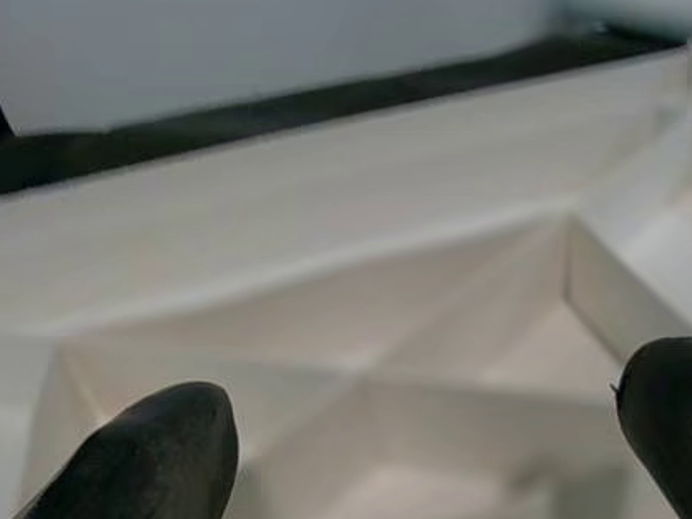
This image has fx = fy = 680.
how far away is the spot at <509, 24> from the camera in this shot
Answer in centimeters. 56.2
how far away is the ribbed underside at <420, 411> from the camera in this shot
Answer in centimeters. 18.7
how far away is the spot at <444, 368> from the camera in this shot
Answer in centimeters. 20.7
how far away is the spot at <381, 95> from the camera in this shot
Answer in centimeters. 48.8
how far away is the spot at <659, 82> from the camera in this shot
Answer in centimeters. 33.2
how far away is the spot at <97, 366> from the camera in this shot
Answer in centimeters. 23.7
